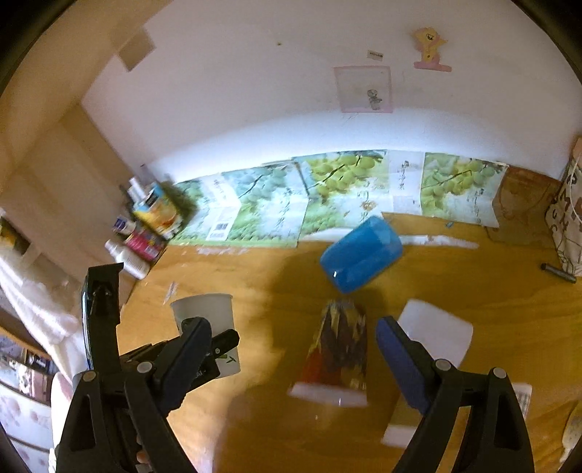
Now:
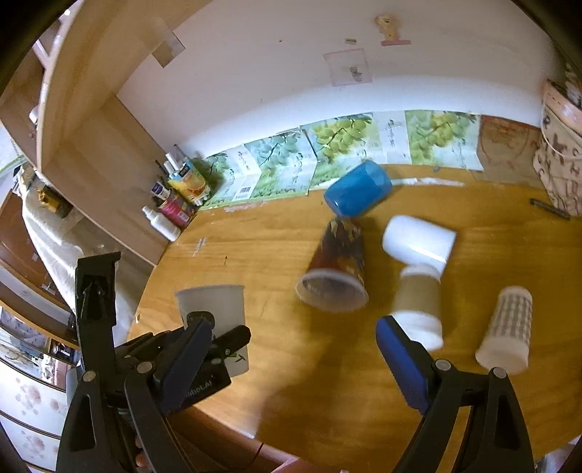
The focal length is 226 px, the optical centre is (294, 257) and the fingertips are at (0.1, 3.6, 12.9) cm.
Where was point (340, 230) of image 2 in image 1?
[342, 326]
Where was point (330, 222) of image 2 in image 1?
[330, 309]
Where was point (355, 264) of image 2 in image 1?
[360, 372]
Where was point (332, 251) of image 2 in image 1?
[334, 358]
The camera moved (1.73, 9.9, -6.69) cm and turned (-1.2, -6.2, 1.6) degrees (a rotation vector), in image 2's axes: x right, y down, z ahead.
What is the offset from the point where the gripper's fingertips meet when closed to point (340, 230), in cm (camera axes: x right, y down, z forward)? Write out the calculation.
Match in image 1: (342, 326)
Lens distortion: small
With the camera's turn undone = (342, 326) rotated by (1.2, 6.2, -1.6) degrees = (370, 321)
Shift in y = 321 - 230 = 91 px
Pixels from centre = 321 - 257 = 64 px
Depth = (focal length * move down - pixels from centre * move ahead) / shift = (226 * 9.9 - 64 * (-6.69)) / 91 = (2237.4 - (-428.16)) / 91 = 2665.56 / 91 = 29.3 cm
Right of the camera = (x - centre x) * depth / focal length = (340 - 294) * 29.3 / 226 = 6.0 cm
Down from the camera = (y - centre y) * depth / focal length = (230 - 257) * 29.3 / 226 = -3.5 cm
Offset = (right, down, depth) - fingertips = (6.0, -3.5, 29.3) - (0.1, 3.6, 12.9) = (5.9, -7.1, 16.4) cm
Would closing now pinch that exact spot? no
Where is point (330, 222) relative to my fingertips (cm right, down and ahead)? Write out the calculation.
Match in image 1: (330, 309)
Lens distortion: small
With the camera's turn undone = (330, 309) rotated by (1.2, 6.2, -1.6) degrees = (357, 304)
Shift in y = 304 - 222 = 82 px
Pixels from centre = 304 - 257 = 47 px
Depth = (focal length * move down - pixels from centre * move ahead) / shift = (226 * 9.9 - 47 * (-6.69)) / 82 = (2237.4 - (-314.43)) / 82 = 2551.83 / 82 = 31.1 cm
Right of the camera = (x - centre x) * depth / focal length = (330 - 294) * 31.1 / 226 = 5.0 cm
Down from the camera = (y - centre y) * depth / focal length = (222 - 257) * 31.1 / 226 = -4.8 cm
Offset = (right, down, depth) - fingertips = (5.0, -4.8, 31.1) - (0.1, 3.6, 12.9) = (4.9, -8.4, 18.2) cm
Would closing now pinch that exact spot? no
